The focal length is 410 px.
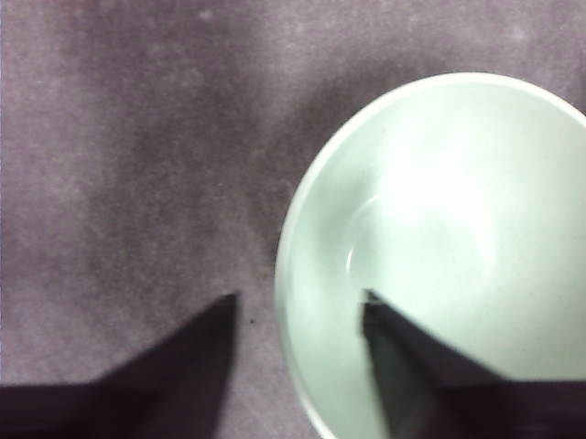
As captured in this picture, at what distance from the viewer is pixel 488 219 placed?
0.192m

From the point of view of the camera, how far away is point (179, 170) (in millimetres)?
178

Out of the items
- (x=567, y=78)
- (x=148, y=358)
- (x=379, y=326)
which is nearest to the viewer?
(x=148, y=358)

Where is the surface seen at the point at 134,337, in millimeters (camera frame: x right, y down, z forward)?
(-67, 48, 170)

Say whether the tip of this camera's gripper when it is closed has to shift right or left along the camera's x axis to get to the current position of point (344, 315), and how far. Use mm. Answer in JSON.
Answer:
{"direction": "right", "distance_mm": 20}

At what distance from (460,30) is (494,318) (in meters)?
0.142

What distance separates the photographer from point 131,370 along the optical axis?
8.3 centimetres

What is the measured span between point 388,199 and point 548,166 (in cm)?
6.4

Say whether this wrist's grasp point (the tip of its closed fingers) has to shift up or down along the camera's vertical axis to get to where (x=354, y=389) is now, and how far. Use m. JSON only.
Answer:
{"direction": "down", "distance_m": 0.036}

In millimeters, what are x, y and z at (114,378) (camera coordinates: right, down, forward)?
(-36, 30, 80)

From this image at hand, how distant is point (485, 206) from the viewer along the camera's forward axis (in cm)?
19.1

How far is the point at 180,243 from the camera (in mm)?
176

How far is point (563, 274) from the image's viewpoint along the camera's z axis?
0.574 feet

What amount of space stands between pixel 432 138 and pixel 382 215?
0.040 meters

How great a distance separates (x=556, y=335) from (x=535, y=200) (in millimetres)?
56

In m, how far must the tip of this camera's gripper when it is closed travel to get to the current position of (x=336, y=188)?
0.053

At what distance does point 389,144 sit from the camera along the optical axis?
165mm

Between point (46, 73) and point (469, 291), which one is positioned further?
point (469, 291)

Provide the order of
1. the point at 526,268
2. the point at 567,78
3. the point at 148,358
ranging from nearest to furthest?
1. the point at 148,358
2. the point at 526,268
3. the point at 567,78

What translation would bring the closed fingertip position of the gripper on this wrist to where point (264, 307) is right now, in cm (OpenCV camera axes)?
(-1.5, 1.2, 4.9)

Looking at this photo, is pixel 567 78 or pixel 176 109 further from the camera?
pixel 567 78

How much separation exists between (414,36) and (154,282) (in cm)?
16.7

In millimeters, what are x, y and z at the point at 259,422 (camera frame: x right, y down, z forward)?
(-17, 87, 178)

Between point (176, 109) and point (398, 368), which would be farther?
point (176, 109)

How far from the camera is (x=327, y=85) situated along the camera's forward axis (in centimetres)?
19.4

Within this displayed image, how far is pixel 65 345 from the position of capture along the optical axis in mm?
165

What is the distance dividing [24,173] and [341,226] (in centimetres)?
13.0
